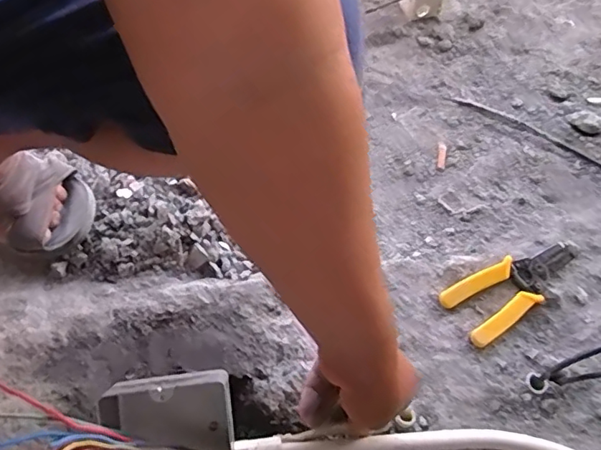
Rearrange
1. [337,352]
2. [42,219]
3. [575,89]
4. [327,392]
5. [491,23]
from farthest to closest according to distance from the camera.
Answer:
1. [491,23]
2. [575,89]
3. [42,219]
4. [327,392]
5. [337,352]

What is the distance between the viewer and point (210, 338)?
51.6cm

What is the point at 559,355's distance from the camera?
0.51 meters

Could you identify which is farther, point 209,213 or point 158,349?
point 209,213

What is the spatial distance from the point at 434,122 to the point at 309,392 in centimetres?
40.7

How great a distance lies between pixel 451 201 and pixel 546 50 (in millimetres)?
316

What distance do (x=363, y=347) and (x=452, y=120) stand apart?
449 millimetres

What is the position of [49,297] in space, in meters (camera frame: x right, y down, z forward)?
(-0.263, 0.076, 0.552)

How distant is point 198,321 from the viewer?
0.52 meters

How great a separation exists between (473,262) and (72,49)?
432mm

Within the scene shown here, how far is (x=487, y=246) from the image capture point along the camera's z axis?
571 mm

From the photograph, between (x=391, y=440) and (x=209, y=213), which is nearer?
(x=391, y=440)

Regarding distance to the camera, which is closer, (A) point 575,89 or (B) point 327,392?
(B) point 327,392

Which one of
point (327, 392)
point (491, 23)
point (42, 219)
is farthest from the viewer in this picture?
point (491, 23)

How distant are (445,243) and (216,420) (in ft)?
0.99

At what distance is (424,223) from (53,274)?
41.6cm

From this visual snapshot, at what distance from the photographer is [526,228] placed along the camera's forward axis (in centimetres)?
58.4

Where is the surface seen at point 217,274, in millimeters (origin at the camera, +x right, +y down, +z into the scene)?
(-89, 53, 564)

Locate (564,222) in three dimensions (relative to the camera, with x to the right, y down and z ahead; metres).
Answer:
(0.296, -0.003, 0.590)

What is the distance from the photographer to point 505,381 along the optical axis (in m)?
0.50

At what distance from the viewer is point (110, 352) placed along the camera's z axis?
1.670ft

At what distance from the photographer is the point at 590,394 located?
0.49m

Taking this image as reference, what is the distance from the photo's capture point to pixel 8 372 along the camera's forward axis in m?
0.49
